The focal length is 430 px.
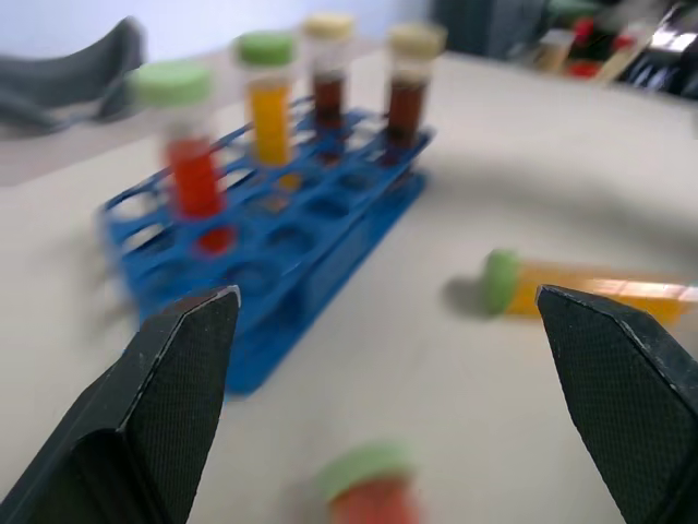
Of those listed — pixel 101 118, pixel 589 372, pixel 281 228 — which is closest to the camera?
pixel 589 372

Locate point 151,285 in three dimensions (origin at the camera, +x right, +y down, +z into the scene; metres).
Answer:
(-0.093, 0.010, 0.201)

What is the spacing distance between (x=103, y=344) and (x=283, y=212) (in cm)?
11.8

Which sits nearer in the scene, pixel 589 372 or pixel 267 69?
pixel 589 372

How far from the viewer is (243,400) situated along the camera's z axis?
201mm

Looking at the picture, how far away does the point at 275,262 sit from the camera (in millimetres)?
207

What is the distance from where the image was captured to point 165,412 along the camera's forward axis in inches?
2.55

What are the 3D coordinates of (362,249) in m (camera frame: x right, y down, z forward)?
(0.008, -0.009, 0.272)

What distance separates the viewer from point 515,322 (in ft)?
0.785

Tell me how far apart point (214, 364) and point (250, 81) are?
0.692 feet

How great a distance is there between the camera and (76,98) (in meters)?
0.478

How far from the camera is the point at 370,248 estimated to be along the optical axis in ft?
0.941

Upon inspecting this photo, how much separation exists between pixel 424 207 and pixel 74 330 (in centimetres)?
24.2

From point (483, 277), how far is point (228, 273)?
15.4 cm

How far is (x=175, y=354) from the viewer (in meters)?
0.069

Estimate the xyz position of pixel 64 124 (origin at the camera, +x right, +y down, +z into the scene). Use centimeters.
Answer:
(-28.8, -14.0, 43.0)

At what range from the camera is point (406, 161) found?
293 mm

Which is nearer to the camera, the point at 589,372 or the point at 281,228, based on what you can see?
the point at 589,372

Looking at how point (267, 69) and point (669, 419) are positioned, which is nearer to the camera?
point (669, 419)

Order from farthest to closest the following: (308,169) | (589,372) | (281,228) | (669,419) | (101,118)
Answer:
(101,118)
(308,169)
(281,228)
(589,372)
(669,419)

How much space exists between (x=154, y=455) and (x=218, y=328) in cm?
3.1

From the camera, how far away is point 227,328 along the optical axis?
9.4 cm

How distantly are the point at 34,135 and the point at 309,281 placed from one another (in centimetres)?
37.9
